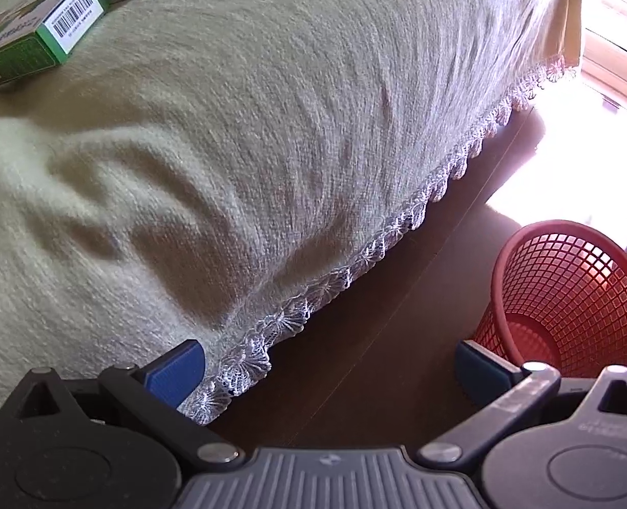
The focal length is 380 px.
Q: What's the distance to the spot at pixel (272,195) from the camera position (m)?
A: Around 0.188 meters.
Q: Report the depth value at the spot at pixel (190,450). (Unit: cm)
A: I'd estimate 6.3 centimeters.
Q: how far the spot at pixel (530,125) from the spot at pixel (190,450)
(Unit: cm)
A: Somewhere around 96.2 centimeters.
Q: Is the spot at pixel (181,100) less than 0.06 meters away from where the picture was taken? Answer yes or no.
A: no
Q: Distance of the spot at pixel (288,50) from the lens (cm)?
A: Approximately 16.8 centimeters.
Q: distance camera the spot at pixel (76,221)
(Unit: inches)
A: It's roughly 4.6 inches from the lens.
